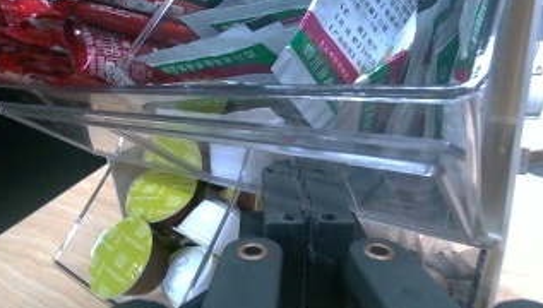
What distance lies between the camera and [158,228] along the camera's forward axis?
0.788 ft

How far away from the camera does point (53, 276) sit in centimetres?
36.9

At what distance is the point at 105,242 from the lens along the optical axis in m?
0.241

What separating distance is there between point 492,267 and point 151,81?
0.488 feet

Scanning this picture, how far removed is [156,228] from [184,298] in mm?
59

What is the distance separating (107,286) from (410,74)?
20.6 centimetres

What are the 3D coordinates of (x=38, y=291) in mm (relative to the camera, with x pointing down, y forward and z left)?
(136, 354, 230)

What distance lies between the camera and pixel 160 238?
0.241 m

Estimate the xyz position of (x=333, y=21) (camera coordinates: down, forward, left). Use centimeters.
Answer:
(-4.2, 12.1, -2.0)

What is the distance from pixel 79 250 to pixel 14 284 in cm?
7.0

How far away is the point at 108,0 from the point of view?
0.496 feet

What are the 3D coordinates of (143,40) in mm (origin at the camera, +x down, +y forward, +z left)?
(-49, 159, 55)

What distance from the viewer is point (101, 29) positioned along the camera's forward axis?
15.5cm

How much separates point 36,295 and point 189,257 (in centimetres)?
22.5

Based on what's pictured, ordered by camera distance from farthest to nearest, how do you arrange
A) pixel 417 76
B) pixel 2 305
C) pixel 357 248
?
pixel 2 305 > pixel 417 76 > pixel 357 248

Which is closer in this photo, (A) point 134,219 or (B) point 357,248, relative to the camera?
(B) point 357,248

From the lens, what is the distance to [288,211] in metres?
0.086

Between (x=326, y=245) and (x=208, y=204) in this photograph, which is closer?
(x=326, y=245)

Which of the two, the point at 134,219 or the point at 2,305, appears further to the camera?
the point at 2,305

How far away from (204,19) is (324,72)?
0.070 meters

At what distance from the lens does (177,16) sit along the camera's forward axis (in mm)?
169

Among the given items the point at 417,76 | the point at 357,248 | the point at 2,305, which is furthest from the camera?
the point at 2,305

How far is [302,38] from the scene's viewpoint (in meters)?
0.114
